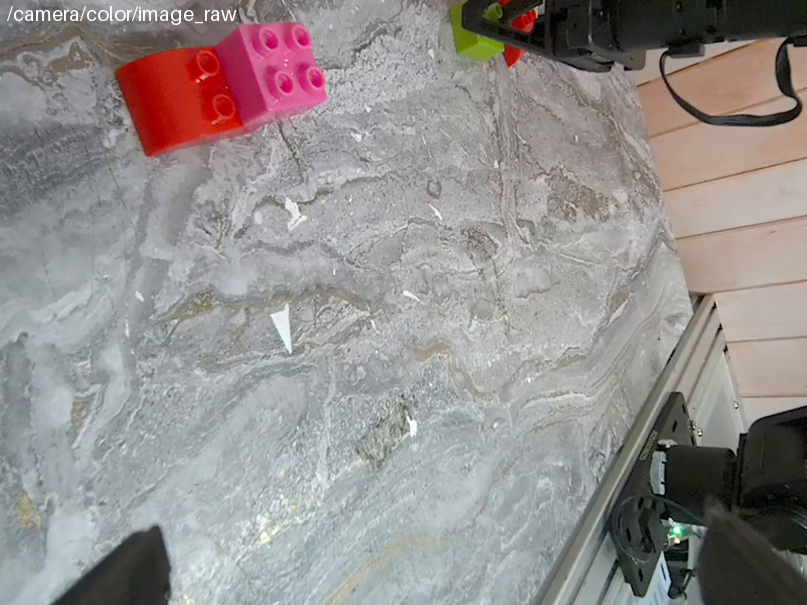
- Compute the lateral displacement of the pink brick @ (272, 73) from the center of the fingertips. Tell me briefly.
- 6.2 cm left, roughly.
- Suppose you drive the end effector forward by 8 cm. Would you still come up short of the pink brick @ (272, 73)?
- Yes.
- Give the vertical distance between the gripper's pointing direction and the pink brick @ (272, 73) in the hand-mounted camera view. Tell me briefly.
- Approximately 4.4 cm up.
